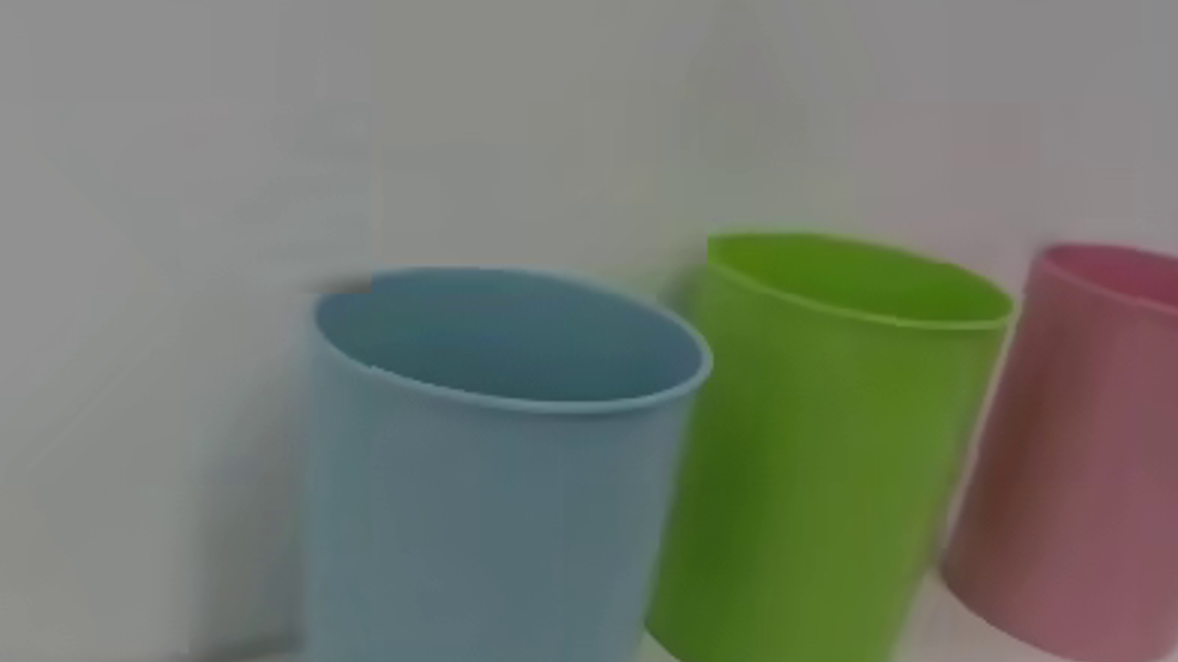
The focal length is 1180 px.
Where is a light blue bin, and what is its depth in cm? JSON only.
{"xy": [478, 579], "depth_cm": 43.7}
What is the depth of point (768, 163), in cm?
66.1
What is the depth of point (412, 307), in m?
0.53
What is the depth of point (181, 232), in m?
0.52
